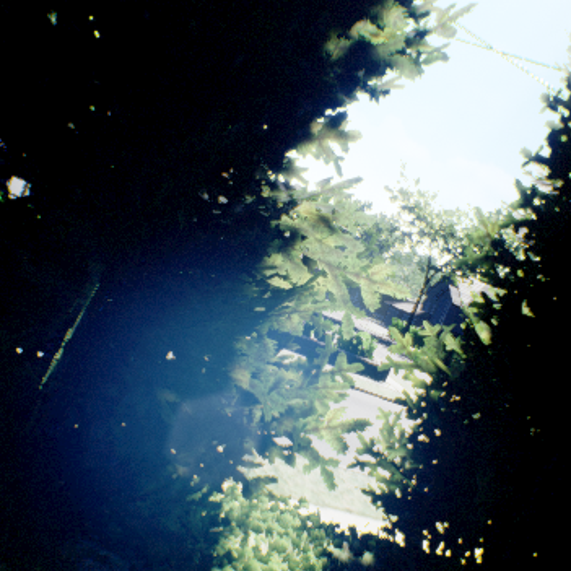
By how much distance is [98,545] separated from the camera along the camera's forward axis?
3.34 metres

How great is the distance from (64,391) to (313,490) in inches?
269

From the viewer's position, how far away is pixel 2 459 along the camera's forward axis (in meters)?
3.50

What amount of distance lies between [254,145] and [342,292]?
1334 millimetres

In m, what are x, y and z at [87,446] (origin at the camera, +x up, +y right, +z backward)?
(-1.19, -1.44, -3.92)

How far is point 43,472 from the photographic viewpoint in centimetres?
343

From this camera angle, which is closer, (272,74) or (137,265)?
(137,265)

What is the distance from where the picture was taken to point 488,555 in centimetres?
574

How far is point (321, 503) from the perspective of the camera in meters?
8.72

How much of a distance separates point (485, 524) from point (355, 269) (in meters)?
3.05

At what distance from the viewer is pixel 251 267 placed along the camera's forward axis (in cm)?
345

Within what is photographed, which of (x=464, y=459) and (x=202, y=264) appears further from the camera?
(x=464, y=459)

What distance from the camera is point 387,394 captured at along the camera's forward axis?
21585 millimetres

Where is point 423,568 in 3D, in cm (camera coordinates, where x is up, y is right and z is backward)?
(-281, 138, -494)

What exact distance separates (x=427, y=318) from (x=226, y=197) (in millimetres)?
68830

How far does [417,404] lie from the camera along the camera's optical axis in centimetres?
526

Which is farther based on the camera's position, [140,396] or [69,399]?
[69,399]

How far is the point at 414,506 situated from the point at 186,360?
3.91 meters

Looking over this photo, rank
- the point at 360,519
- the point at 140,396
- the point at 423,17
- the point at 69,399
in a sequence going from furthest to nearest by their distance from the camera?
1. the point at 360,519
2. the point at 423,17
3. the point at 69,399
4. the point at 140,396

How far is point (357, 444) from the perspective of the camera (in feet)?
43.3

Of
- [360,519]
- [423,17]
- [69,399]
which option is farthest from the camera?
[360,519]

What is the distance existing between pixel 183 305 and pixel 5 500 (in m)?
1.45

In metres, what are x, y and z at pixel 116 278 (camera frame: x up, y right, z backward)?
(0.04, -1.11, -3.59)
